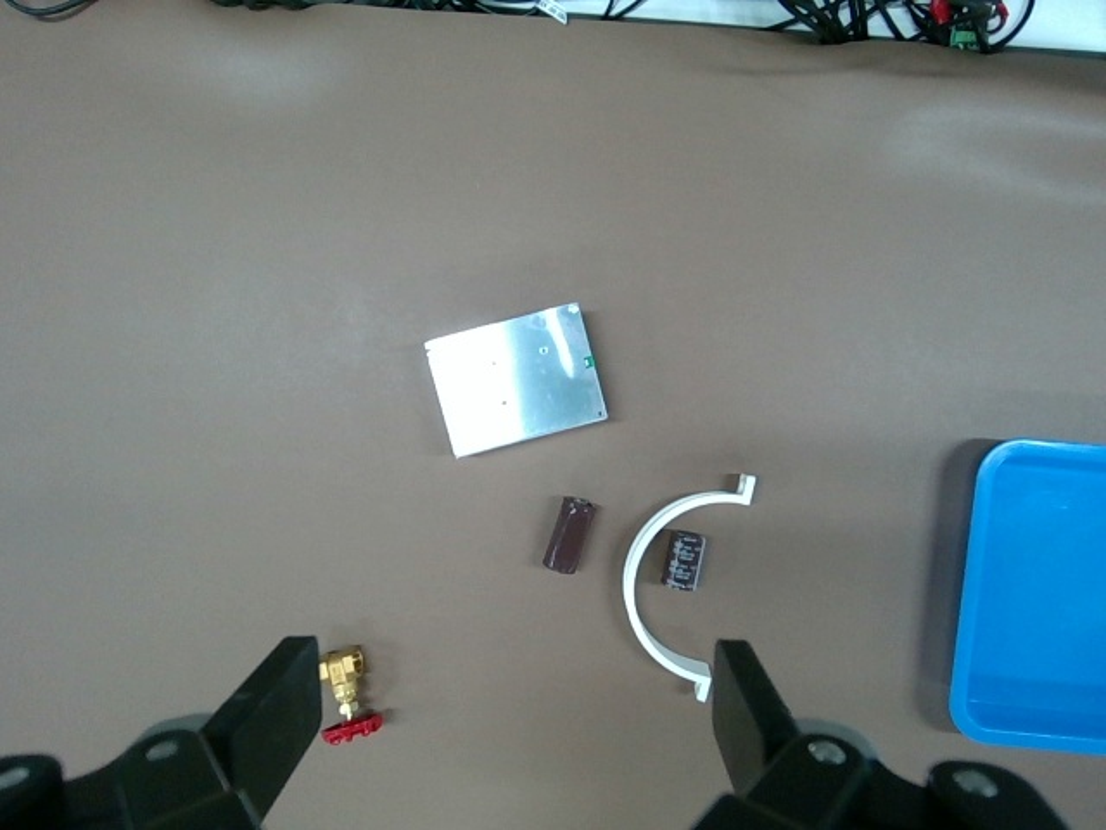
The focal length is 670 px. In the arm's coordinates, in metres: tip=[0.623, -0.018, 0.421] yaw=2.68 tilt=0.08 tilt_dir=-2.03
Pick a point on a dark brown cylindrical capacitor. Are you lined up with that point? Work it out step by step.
Dark brown cylindrical capacitor: pixel (578, 510)
Spot straight below the gripper: (548, 487)
Error right in the picture ~ 0.025 m
Error up in the picture ~ -0.017 m
Picture right, in the arm's axes = (cos(yaw), sin(yaw)) = (cos(2.68), sin(2.68)) = (-0.895, 0.445)
Picture up, in the arm's axes = (-sin(yaw), cos(yaw)) = (-0.445, -0.895)
Move = error right * picture right + error up * picture up = 0.025 * (-0.895, 0.445) + (-0.017) * (-0.445, -0.895) = (-0.015, 0.026) m
Goal = tip + move = (0.623, -0.018) + (-0.015, 0.026) = (0.608, 0.008) m
Length of the move = sqrt((-0.015)**2 + 0.026**2) = 0.030 m
Lined up (within 0.02 m)? 0.030 >= 0.02, so no
